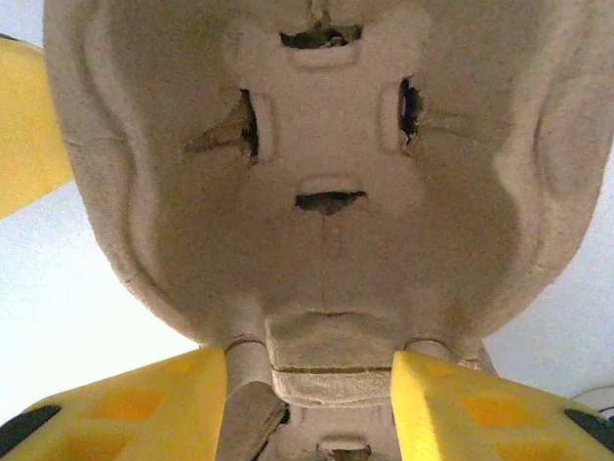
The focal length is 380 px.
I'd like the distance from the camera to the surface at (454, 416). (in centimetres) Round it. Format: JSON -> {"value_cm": 6}
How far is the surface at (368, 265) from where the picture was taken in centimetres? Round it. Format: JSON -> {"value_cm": 10}
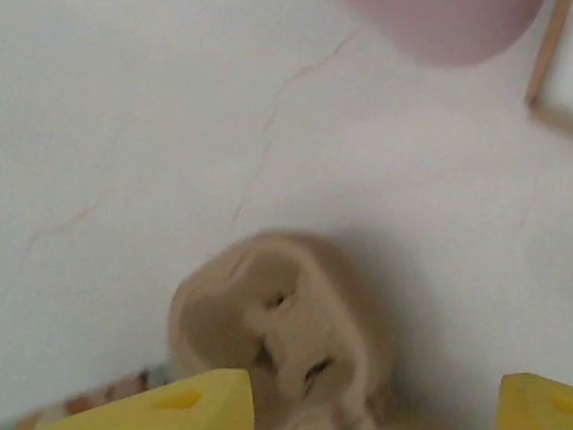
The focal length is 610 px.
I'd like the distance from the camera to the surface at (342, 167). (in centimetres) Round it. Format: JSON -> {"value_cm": 37}
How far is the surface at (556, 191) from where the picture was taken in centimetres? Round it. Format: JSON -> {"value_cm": 31}
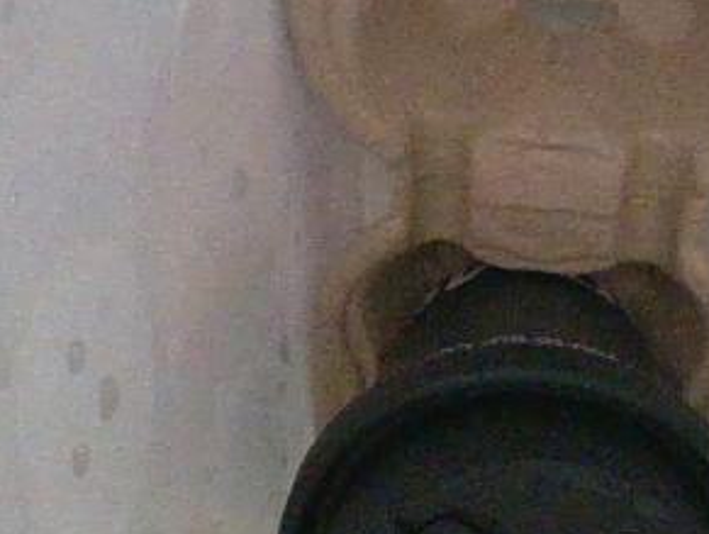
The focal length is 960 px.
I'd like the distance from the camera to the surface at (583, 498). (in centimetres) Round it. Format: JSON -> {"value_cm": 15}
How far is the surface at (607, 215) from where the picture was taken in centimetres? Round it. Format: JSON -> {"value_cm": 21}
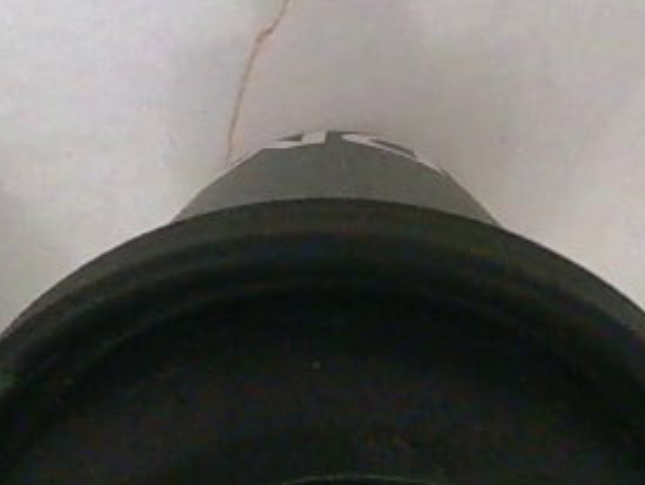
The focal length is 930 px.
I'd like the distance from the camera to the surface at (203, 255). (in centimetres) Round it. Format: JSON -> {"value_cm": 8}
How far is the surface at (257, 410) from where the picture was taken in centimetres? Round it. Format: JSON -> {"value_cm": 7}
